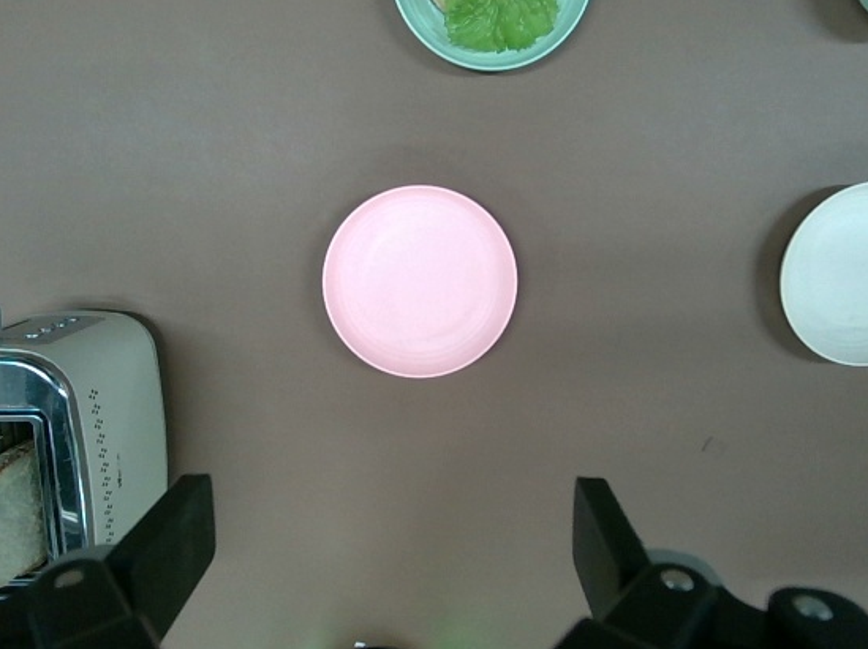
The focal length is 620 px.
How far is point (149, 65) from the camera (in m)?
0.61
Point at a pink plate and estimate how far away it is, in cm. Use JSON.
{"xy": [421, 277], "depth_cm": 65.0}
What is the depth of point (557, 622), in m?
0.73
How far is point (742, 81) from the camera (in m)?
0.63
